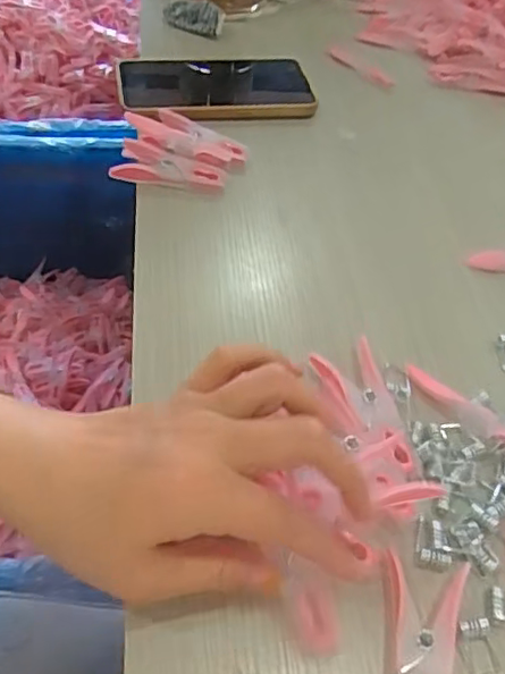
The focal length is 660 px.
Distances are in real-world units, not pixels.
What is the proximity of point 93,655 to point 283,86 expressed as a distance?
44.6 cm

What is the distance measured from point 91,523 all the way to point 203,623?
0.233ft

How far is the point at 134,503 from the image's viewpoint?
252mm

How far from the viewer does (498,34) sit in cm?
59.8

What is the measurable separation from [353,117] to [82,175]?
1.877 ft

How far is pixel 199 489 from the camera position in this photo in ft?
0.828

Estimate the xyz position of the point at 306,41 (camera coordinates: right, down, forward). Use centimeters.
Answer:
(5.0, -27.6, 60.1)

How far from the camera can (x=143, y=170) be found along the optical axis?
0.439 metres

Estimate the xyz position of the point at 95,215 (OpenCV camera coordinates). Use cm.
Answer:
(-25.7, -19.9, 105.1)

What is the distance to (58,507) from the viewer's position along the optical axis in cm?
25.7

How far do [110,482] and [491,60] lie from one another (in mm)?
515

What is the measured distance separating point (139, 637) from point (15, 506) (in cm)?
7.5

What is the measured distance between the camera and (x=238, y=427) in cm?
27.1

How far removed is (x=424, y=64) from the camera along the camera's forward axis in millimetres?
599

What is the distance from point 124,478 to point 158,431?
0.96 inches

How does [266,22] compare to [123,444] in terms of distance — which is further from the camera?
[266,22]

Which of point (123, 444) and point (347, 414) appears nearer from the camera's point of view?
point (123, 444)

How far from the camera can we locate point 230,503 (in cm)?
25.4

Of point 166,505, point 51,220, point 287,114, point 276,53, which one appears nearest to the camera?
point 166,505

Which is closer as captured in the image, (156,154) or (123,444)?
(123,444)

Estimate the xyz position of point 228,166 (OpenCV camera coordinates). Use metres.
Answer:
(-0.018, -0.122, 0.463)

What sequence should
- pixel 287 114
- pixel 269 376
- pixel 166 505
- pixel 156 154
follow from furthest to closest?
pixel 287 114 → pixel 156 154 → pixel 269 376 → pixel 166 505

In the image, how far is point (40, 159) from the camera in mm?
972
